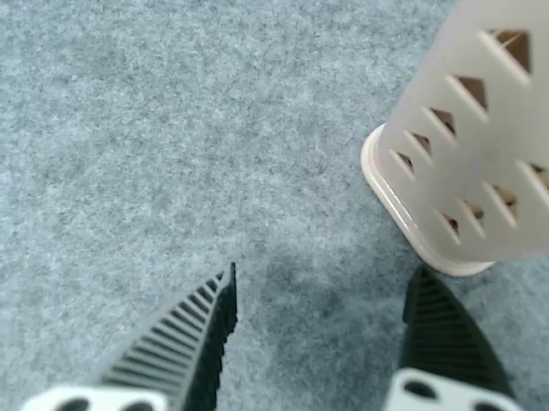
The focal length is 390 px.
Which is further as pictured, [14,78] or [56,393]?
[14,78]

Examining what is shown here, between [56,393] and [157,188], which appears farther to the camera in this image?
[157,188]

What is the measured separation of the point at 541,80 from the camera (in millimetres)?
69

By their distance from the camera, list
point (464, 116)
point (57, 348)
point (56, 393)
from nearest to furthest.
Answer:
1. point (56, 393)
2. point (464, 116)
3. point (57, 348)

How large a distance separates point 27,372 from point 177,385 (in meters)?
0.09

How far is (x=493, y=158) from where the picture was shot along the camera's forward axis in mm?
89

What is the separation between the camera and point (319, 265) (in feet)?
0.46

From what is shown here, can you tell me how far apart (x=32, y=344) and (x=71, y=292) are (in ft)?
0.07

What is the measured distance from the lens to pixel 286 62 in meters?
0.16

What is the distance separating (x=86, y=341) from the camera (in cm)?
13.6

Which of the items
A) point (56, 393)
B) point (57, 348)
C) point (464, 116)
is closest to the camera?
point (56, 393)

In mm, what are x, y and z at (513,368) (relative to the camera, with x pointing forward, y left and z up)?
(134, -83, -56)

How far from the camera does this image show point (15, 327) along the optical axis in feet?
0.45

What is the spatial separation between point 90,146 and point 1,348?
7.9 cm

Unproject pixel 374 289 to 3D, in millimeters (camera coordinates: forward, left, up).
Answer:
(140, -36, -30)

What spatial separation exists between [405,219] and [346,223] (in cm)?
2.1

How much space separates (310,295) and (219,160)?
0.06 meters

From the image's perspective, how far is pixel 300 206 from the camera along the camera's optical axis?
146 mm

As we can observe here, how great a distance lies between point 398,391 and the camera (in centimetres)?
6.8

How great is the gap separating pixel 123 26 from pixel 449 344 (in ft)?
0.54

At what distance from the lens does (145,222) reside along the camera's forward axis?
145 millimetres

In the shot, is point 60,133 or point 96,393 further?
point 60,133

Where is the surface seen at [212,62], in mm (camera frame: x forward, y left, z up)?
(159, 25, 60)
